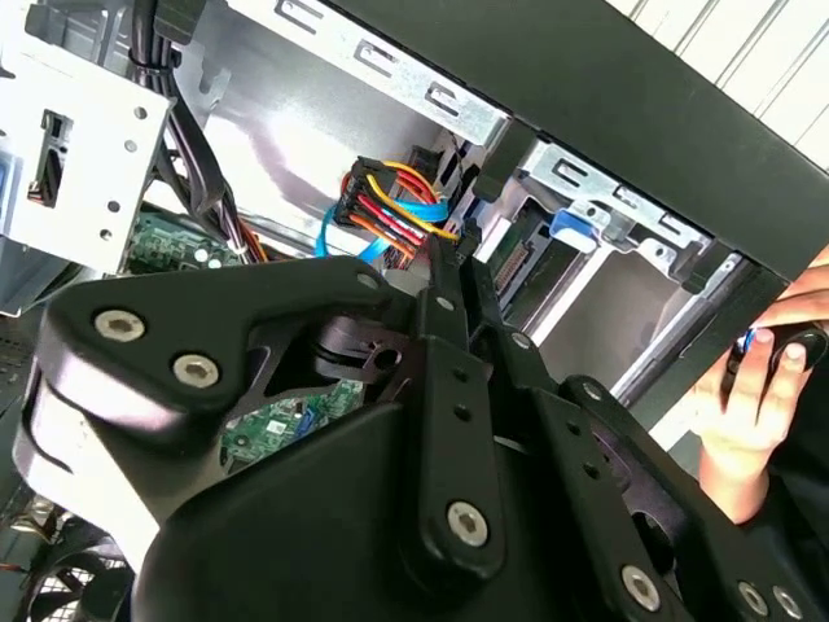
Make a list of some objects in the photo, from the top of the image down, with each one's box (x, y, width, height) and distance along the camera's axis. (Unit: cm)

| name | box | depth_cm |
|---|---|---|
| black cable bundle | [131, 0, 136, 263] | 20.0 |
| multicolored cable bundle | [316, 158, 143, 106] | 18.9 |
| green circuit board | [126, 213, 115, 62] | 31.0 |
| green circuit board | [223, 381, 140, 91] | 40.2 |
| black cooling fan | [27, 518, 108, 104] | 34.1 |

